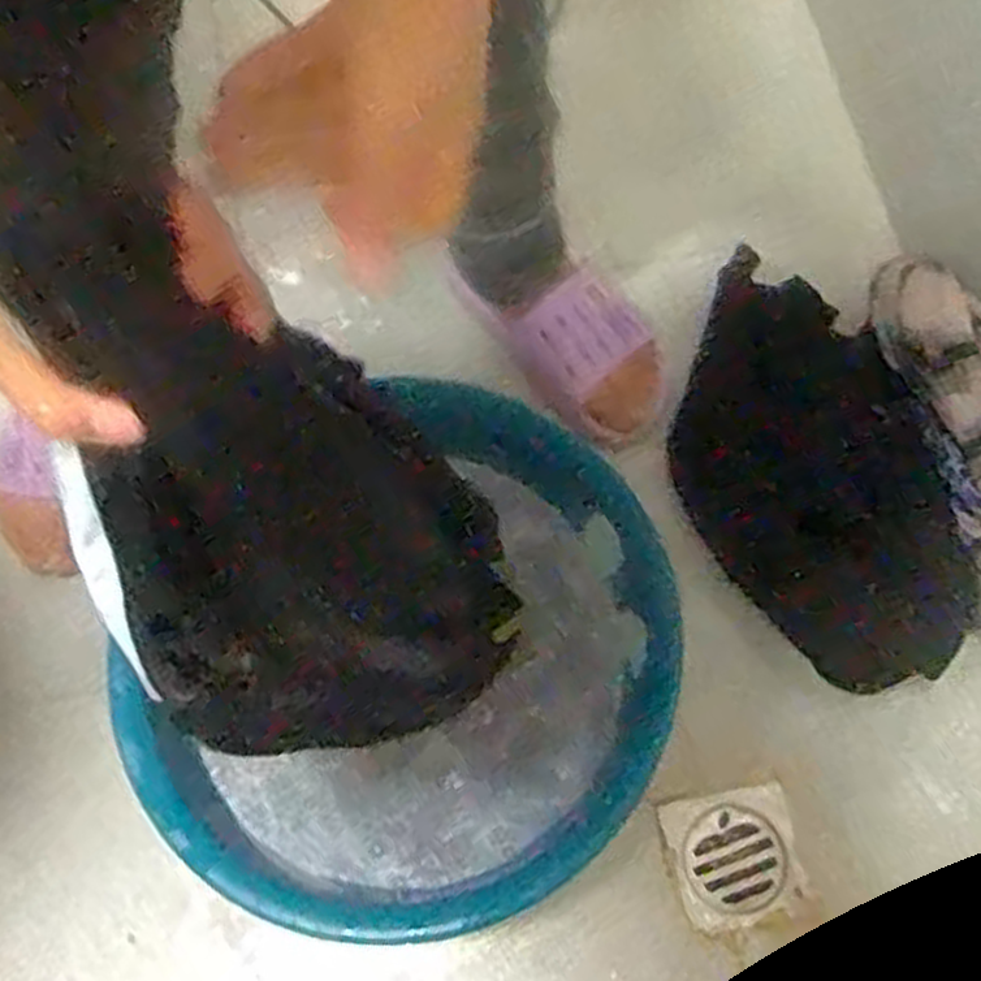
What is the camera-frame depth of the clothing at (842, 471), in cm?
80.7
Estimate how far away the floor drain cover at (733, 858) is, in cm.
75.0
